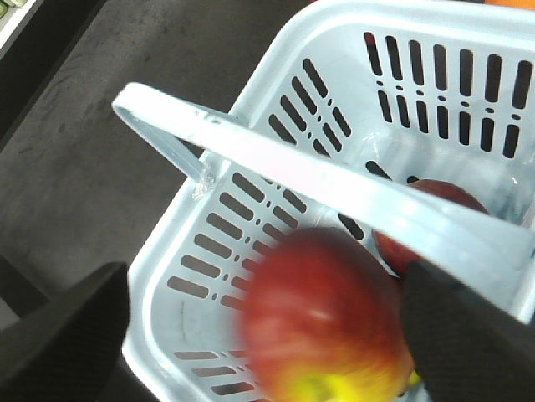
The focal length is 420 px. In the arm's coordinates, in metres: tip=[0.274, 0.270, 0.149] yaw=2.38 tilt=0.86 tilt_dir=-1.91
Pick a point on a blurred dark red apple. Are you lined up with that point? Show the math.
Blurred dark red apple: at (322, 322)
Going straight down, the gripper lands at: (331, 318)
Gap right in the image ≈ -0.005 m
Gap up in the image ≈ -0.002 m
Image right, in the arm's axes = (cos(yaw), sin(yaw)) = (cos(2.38), sin(2.38)) = (-0.724, 0.690)
Image up, in the arm's axes = (-sin(yaw), cos(yaw)) = (-0.690, -0.724)
Move = gap right · image right + gap up · image up = -0.005 · (-0.724, 0.690) + (-0.002) · (-0.690, -0.724) = (0.005, -0.002) m
Goal = tip + move = (0.274, 0.270) + (0.005, -0.002) = (0.279, 0.268) m
Distance to move = √(0.005² + (-0.002)²) = 0.005 m
Lined up (within 0.02 m)? 0.005 < 0.02, so yes
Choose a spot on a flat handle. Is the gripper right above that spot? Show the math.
Flat handle: at (334, 193)
Going straight down, the gripper lands at: (331, 318)
Gap right in the image ≈ 0.020 m
Gap up in the image ≈ 0.029 m
Image right, in the arm's axes = (cos(yaw), sin(yaw)) = (cos(2.38), sin(2.38)) = (-0.724, 0.690)
Image up, in the arm's axes = (-sin(yaw), cos(yaw)) = (-0.690, -0.724)
Move = gap right · image right + gap up · image up = 0.020 · (-0.724, 0.690) + 0.029 · (-0.690, -0.724) = (-0.034, -0.007) m
Goal = tip + move = (0.274, 0.270) + (-0.034, -0.007) = (0.240, 0.263) m
Distance to move = √((-0.034)² + (-0.007)²) = 0.035 m
Lined up (within 0.02 m)? 0.035 ≥ 0.02, so no
